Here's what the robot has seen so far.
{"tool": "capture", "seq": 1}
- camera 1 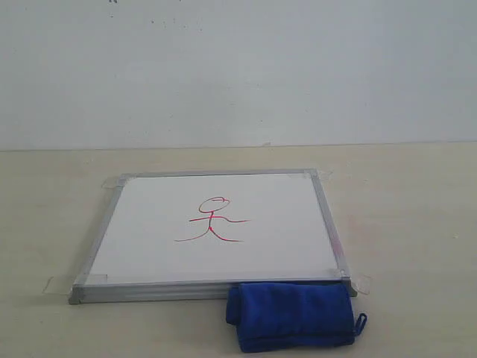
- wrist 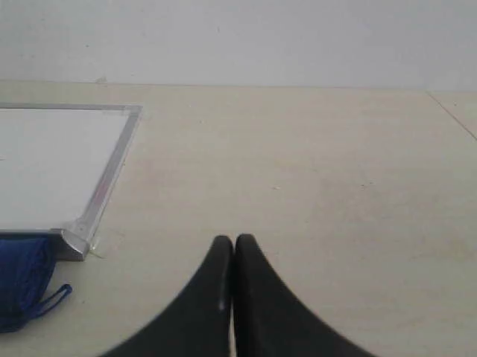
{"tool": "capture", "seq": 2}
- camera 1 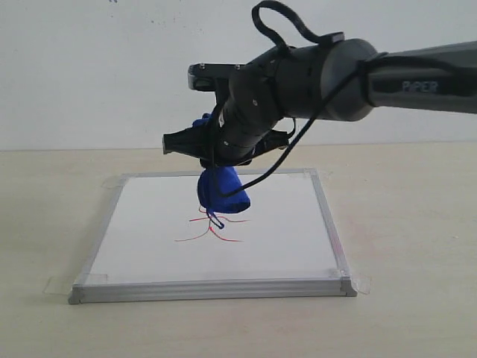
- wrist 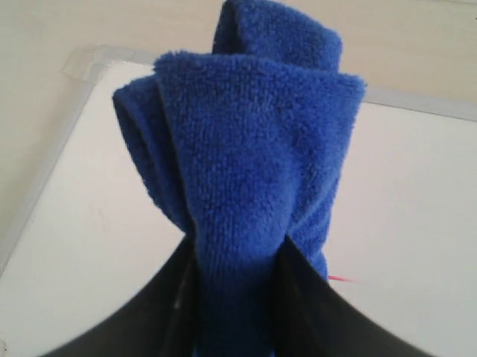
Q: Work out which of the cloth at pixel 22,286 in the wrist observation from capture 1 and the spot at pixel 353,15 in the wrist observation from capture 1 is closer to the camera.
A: cloth at pixel 22,286 in the wrist observation from capture 1
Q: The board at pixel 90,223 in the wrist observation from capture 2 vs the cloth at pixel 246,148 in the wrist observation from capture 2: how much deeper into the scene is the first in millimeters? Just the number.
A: 194
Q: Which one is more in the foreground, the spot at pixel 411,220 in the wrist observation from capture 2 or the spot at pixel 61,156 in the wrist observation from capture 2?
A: spot at pixel 411,220 in the wrist observation from capture 2
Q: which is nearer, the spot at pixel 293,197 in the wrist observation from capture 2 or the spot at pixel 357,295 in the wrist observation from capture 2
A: spot at pixel 293,197 in the wrist observation from capture 2
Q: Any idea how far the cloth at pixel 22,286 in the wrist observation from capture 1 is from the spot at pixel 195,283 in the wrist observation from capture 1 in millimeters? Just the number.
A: 256
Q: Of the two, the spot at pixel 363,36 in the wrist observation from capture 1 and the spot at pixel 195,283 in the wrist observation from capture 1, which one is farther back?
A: spot at pixel 363,36 in the wrist observation from capture 1
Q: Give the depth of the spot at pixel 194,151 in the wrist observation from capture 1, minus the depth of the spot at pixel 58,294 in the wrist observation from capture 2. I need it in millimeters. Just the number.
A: 222
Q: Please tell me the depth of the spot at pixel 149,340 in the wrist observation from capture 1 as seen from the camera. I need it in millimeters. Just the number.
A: 63
